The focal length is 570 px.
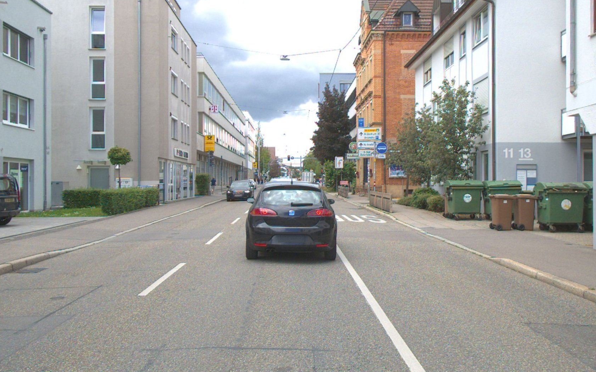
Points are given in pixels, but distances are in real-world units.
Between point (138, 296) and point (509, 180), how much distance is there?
54.1 feet

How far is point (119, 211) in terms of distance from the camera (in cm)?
2415

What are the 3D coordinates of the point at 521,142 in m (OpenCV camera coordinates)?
(8.62, -1.59, 21.99)

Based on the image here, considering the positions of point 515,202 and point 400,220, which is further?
point 400,220

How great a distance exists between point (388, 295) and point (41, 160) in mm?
24108

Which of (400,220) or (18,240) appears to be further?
(400,220)

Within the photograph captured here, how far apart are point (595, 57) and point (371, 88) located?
30893 mm

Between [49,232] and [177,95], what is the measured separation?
23.1 meters

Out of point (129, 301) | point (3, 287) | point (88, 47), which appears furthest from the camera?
point (88, 47)

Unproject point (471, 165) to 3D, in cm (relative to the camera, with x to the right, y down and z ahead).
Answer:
(722, -80, 2377)

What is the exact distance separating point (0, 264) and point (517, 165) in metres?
18.2

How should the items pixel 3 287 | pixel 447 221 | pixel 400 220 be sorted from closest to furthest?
pixel 3 287 → pixel 447 221 → pixel 400 220

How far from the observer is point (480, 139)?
949 inches

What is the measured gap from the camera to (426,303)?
7.21m

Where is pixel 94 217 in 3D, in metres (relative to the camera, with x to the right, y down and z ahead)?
(-7.72, 1.15, 21.86)

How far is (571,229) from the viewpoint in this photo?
1754 cm

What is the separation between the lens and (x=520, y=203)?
57.6ft

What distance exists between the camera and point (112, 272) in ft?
32.0

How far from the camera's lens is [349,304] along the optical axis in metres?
6.97

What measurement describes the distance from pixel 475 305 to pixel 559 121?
17.3 meters

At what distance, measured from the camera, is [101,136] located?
37.7 m

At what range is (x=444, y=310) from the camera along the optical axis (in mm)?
6835

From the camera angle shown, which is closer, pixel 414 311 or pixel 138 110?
pixel 414 311
